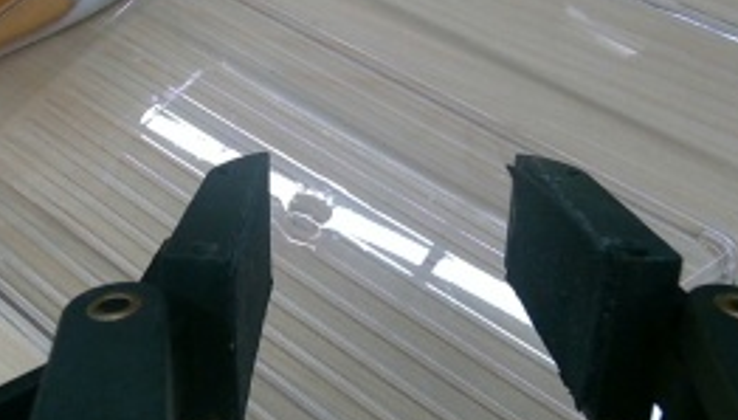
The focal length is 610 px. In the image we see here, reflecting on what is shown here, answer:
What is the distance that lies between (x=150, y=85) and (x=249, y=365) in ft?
0.62

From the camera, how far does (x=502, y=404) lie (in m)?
0.19

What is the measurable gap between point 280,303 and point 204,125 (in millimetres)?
78

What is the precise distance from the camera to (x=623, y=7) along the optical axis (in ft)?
0.88

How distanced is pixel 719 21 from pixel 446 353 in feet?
0.63

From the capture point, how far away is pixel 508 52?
0.25 meters

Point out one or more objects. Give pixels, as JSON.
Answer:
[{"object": "clear plastic tray", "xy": [728, 66]}]

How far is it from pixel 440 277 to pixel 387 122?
65 mm

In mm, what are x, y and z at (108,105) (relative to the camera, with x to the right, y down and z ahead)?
(-103, -41, 235)

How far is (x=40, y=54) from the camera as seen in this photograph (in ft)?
0.81

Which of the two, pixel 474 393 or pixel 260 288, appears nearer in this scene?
pixel 260 288

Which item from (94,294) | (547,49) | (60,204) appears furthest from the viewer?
(547,49)

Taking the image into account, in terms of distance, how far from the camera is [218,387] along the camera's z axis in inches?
3.00

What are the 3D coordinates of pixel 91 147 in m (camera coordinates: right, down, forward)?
(-0.105, -0.023, 0.225)

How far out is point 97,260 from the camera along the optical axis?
20.4 centimetres

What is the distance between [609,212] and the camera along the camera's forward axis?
83 millimetres

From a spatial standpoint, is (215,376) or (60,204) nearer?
(215,376)

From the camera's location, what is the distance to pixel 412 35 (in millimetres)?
257
